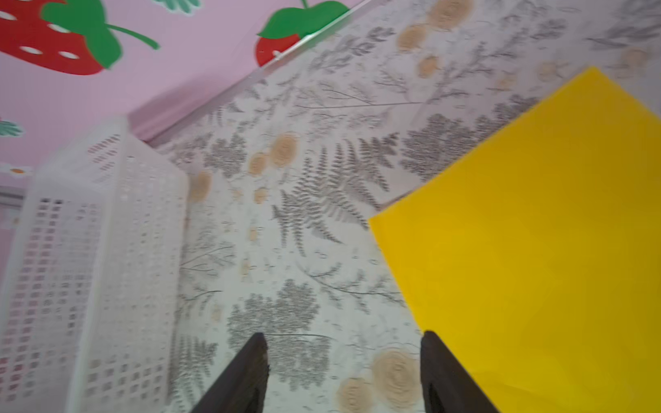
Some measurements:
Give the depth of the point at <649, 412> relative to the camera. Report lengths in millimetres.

around 144 millimetres

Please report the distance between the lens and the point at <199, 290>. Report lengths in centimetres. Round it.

around 35 centimetres

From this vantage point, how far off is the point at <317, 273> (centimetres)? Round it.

around 27 centimetres

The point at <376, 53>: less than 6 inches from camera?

no

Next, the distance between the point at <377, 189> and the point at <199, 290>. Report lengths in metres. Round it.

around 0.25 metres

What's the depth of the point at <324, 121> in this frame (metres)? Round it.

around 0.30 metres

